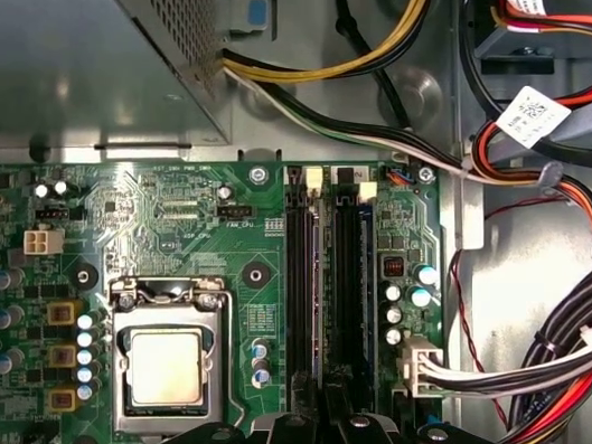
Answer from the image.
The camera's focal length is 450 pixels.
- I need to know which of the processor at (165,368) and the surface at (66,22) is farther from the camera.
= processor at (165,368)
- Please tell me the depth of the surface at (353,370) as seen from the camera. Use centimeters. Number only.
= 17.8
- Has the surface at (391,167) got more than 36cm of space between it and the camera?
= no
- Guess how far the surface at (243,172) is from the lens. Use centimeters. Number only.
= 19.5
